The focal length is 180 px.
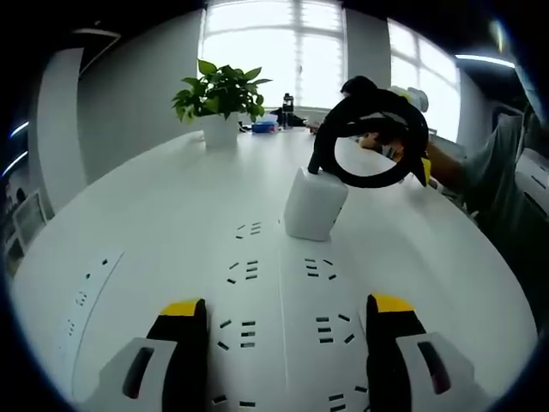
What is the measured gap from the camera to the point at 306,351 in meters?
0.068

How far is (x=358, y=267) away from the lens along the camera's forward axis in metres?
0.154

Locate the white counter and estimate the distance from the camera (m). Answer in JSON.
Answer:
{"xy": [164, 206], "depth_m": 0.238}

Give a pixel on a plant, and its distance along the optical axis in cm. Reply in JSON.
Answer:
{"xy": [221, 95], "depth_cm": 47.5}

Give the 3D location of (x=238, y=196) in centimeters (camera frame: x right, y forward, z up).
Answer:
(-6.5, 26.4, 2.7)

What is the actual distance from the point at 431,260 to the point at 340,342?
0.539 ft

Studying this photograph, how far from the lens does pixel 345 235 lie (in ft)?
0.632

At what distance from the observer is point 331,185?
0.124 metres

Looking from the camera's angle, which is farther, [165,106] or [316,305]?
[165,106]

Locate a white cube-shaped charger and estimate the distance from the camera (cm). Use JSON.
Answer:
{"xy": [315, 204], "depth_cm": 13.1}

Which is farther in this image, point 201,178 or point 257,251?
point 201,178

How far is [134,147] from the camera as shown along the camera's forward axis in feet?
5.469

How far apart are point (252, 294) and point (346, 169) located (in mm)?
364

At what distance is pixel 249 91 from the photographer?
54.5cm

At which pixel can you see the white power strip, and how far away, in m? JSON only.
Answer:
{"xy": [283, 296], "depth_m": 0.098}

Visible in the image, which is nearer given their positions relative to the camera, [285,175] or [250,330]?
[250,330]

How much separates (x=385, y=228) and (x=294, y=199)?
141 millimetres

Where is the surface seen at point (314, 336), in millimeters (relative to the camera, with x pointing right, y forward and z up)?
(16, 76, -61)

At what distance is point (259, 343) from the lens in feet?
0.239

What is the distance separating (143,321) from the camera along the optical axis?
0.305ft

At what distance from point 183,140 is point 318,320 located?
1046 millimetres
